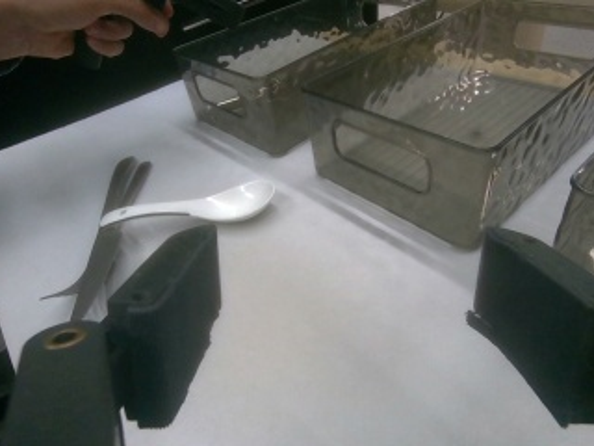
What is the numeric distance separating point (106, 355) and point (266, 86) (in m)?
0.300

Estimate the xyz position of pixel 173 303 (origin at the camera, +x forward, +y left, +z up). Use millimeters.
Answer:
(72, 22, -14)

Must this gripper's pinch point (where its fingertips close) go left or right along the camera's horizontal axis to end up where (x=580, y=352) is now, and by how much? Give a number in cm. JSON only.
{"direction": "right", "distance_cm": 3.6}

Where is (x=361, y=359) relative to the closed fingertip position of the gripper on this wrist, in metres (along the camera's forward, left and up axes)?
(0.099, -0.021, -0.065)

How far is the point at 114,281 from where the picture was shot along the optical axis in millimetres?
283

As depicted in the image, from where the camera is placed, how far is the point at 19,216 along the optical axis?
0.364 metres

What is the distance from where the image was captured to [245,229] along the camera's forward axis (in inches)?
12.00

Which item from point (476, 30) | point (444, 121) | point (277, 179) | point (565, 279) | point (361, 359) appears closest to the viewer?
point (565, 279)

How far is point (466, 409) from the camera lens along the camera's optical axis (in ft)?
0.601

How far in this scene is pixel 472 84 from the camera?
424mm

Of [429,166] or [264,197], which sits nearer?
[429,166]

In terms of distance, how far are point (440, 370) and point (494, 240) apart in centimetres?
13.2

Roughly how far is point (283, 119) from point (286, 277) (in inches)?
6.26

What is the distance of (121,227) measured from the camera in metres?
0.329

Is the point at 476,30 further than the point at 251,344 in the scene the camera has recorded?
Yes

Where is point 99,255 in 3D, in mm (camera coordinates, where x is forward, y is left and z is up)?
(300, 145, -24)

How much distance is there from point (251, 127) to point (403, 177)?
0.149 meters

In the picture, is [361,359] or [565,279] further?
[361,359]

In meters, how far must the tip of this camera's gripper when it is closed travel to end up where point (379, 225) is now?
0.180

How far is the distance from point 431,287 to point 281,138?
19.5 centimetres

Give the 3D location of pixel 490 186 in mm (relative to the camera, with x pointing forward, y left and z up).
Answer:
(221, -109, 20)

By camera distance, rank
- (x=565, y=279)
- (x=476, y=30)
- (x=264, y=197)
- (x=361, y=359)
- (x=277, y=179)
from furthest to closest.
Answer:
(x=476, y=30), (x=277, y=179), (x=264, y=197), (x=361, y=359), (x=565, y=279)

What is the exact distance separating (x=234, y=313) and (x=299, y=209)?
3.98 inches

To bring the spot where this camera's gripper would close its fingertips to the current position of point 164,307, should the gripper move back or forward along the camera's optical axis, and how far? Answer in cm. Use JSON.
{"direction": "back", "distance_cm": 4.4}

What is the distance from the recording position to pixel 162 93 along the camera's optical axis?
531 mm

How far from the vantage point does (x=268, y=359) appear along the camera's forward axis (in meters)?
0.219

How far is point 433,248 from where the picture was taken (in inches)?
10.29
